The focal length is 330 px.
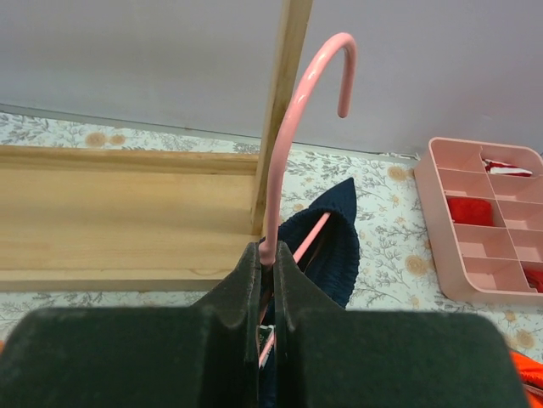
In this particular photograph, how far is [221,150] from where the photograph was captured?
2.227 ft

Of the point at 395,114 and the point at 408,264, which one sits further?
the point at 395,114

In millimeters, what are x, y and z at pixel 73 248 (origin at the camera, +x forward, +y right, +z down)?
(530, -318, 65)

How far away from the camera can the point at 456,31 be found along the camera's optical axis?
1.672 feet

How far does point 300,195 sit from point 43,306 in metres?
0.454

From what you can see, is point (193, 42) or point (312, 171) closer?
point (193, 42)

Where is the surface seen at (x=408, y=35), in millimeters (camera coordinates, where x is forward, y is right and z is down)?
(519, 215, -271)

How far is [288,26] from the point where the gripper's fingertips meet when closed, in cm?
19.5

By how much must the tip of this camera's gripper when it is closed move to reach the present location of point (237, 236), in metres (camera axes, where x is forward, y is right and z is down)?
(0.426, -0.058, 0.031)

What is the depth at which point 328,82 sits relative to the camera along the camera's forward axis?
0.601 m

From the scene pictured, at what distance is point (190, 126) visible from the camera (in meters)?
0.707

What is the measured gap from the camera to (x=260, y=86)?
2.020ft

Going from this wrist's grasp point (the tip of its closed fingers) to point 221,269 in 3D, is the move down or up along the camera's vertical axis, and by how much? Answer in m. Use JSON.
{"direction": "down", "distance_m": 0.073}

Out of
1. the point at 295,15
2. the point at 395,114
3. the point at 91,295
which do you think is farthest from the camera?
the point at 395,114

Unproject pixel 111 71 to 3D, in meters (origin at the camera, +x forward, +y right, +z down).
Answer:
(0.606, -0.294, -0.249)

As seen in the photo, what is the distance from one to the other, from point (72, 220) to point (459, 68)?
27.66 inches

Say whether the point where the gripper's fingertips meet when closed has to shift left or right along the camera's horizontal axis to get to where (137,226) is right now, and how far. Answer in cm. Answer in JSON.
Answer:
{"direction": "left", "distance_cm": 22.7}

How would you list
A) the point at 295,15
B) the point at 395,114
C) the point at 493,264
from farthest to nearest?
the point at 395,114
the point at 493,264
the point at 295,15

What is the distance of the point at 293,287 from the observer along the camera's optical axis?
91mm

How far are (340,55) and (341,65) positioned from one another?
0.73 inches

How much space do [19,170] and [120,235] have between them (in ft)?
0.750

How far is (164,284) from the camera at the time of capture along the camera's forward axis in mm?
495

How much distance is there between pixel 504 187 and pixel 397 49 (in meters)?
0.356

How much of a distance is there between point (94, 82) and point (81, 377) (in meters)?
0.723

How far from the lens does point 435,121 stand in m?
0.663

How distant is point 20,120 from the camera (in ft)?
2.153

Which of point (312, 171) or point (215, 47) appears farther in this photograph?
point (312, 171)
